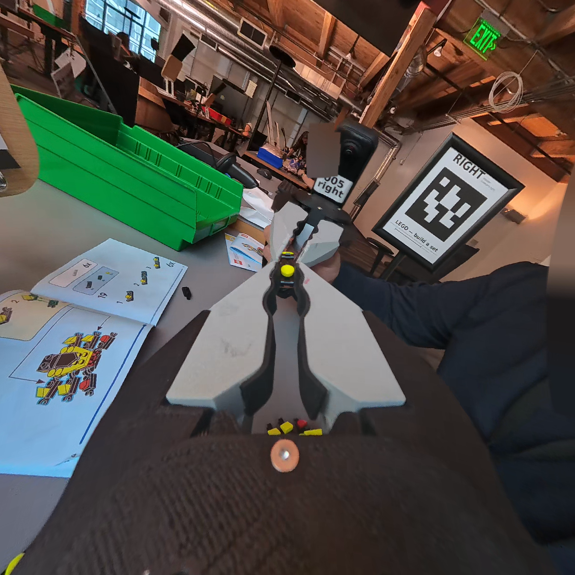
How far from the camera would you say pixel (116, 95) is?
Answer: 63.5 cm
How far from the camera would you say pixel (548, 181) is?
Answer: 408.1 cm
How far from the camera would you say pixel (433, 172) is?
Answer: 67.4 cm
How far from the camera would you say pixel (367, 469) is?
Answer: 4.8 cm
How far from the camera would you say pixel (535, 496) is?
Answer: 22.3 cm
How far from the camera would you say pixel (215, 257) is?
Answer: 41.8 cm
